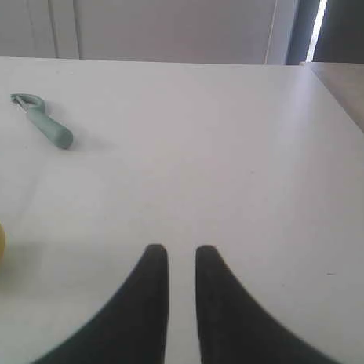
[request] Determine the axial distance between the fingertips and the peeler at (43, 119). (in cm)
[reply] Approx. 37.2 cm.
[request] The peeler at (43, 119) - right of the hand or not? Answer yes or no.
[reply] no
